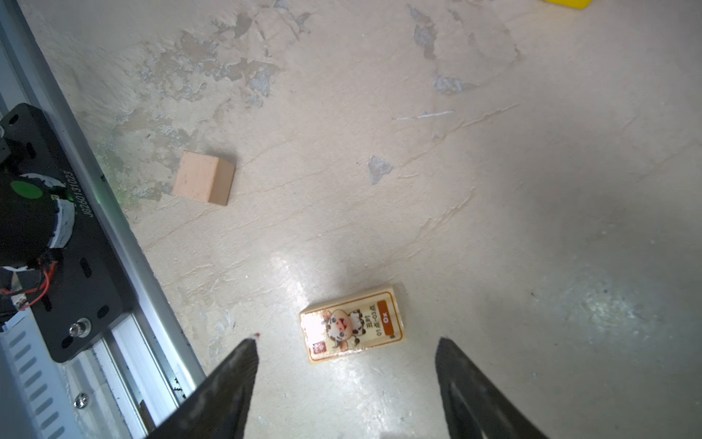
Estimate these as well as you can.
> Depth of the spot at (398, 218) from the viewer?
Roughly 162 millimetres.
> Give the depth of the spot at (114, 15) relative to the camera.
Roughly 216 millimetres.
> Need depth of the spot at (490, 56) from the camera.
Roughly 163 millimetres.
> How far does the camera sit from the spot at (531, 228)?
Roughly 149 millimetres.
